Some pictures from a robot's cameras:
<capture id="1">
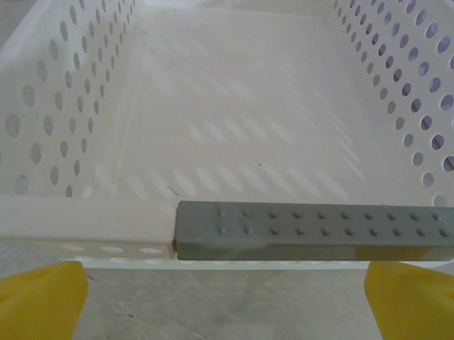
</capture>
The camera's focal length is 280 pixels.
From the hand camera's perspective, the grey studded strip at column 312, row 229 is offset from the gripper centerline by 0.029m up.
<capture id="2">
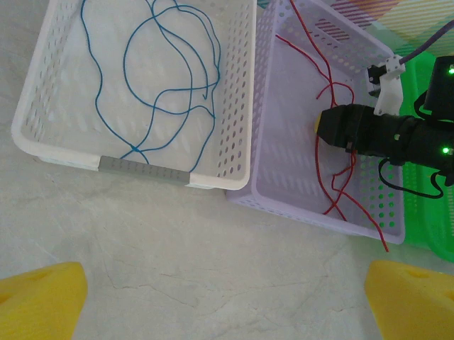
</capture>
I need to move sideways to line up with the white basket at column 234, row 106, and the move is 0.014m to the right.
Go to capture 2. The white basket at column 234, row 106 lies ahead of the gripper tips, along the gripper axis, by 0.278m.
